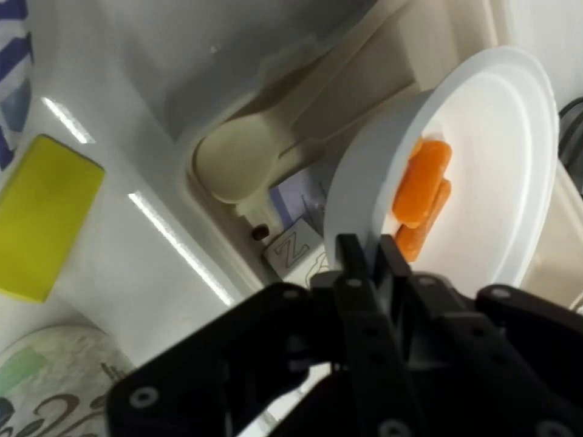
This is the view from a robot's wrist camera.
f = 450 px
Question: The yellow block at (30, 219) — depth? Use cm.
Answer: Estimated at 17 cm.

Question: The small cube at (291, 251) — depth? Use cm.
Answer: Estimated at 24 cm.

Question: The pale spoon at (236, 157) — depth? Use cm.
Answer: Estimated at 22 cm.

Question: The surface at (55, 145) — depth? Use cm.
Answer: Estimated at 18 cm.

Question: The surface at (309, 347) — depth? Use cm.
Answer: Estimated at 12 cm.

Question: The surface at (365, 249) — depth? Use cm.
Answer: Estimated at 16 cm.

